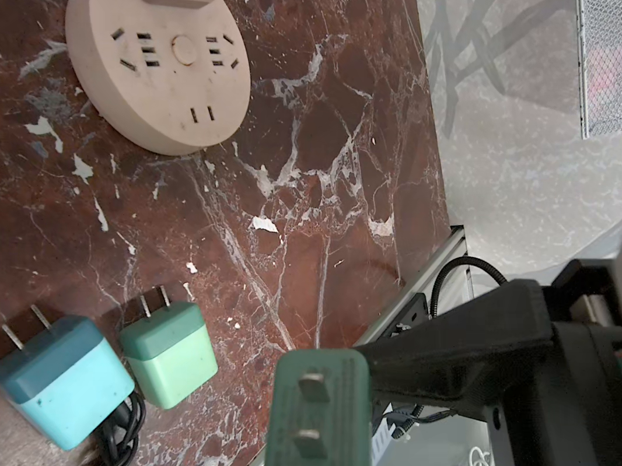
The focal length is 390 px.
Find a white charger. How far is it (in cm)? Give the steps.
Pixel: (154, 37)
Edge pixels: (66, 39), (241, 36)
Span in the image = √((241 − 66)² + (39 − 36)²) = 175 px
True span ≈ 10.0 cm
Distance from the camera = focal length × true span ÷ span in the image = 390 × 10.0 ÷ 175 = 22.3 cm
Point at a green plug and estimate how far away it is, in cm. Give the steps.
Pixel: (318, 435)
Edge pixels: (266, 437), (370, 441)
Span in the image = √((370 − 266)² + (441 − 437)²) = 104 px
True span ≈ 2.6 cm
Distance from the camera = focal length × true span ÷ span in the image = 390 × 2.6 ÷ 104 = 9.8 cm
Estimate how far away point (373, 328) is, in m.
0.448
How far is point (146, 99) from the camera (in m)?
0.208
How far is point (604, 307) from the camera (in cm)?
12.2
